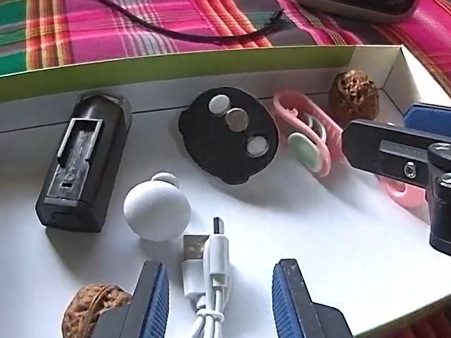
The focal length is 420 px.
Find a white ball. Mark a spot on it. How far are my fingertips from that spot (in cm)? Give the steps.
Where the fingertips would meet: at (217, 275), depth ≈ 13.1 cm
White ball: at (156, 207), depth ≈ 15.6 cm
Ahead = object depth − fingertip depth = 15.6 − 13.1 = 2.5 cm
Right of the fingertips ≈ -2.3 cm
Down from the fingertips ≈ -1.9 cm
Distance = √(ahead² + right² + down²) = √(2.5² + (-2.3)² + (-1.9)²) = 3.9 cm
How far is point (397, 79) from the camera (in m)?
0.243
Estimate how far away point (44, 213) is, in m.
0.156
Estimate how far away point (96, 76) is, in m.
0.190
